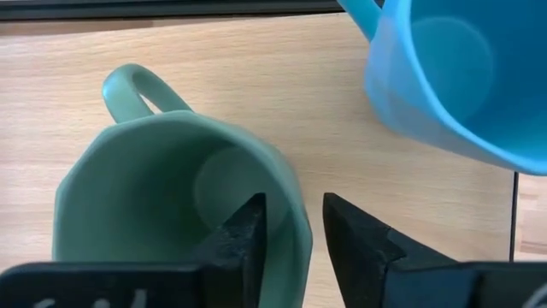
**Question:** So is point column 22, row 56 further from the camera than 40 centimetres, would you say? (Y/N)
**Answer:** N

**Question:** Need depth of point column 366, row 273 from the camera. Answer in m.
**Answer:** ~0.069 metres

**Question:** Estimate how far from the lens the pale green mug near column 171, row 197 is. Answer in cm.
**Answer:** ~15.3 centimetres

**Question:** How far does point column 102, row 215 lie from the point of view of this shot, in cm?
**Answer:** ~10.5 centimetres

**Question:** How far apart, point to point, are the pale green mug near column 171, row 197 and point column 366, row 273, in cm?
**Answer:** ~11.5 centimetres

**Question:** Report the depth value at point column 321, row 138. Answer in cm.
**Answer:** ~17.9 centimetres

